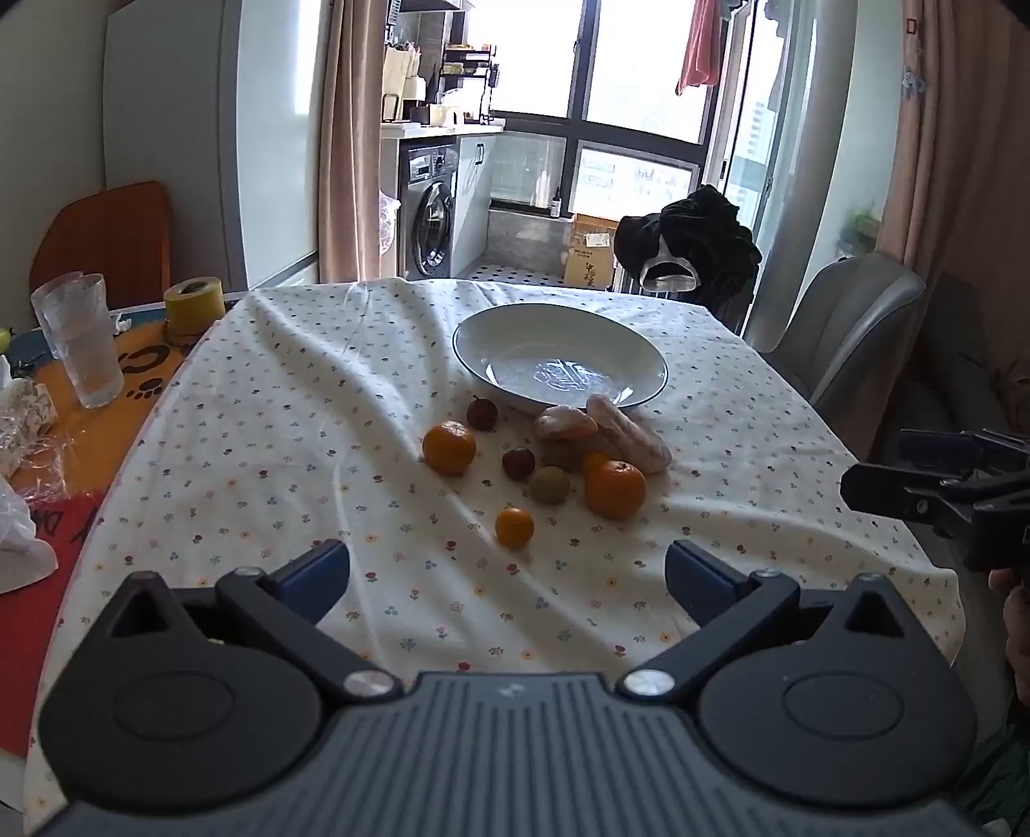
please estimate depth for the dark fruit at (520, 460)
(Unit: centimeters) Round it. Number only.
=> 35
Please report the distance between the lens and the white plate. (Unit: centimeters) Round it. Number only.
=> 50
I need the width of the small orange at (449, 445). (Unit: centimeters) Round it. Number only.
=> 4
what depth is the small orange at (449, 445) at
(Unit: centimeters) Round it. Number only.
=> 34
